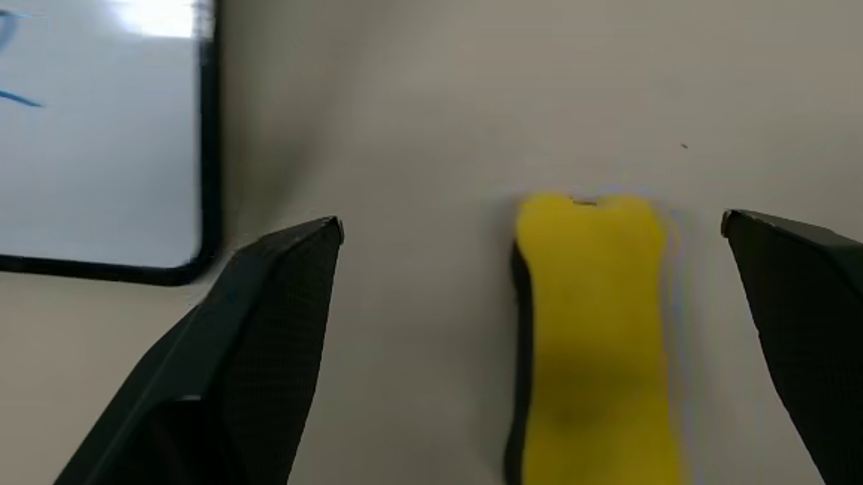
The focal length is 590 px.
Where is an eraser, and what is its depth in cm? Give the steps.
Location: (596, 354)
Edge pixels: (517, 357), (668, 359)
Apparent span = sqrt((668 - 517)**2 + (359 - 357)**2) = 151 px
Actual span ~ 3.6 cm
Depth = focal length * actual span / apparent span = 590 * 3.6 / 151 = 14.1 cm
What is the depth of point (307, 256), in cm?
8.5
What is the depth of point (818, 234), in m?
0.082
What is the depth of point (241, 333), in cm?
6.5
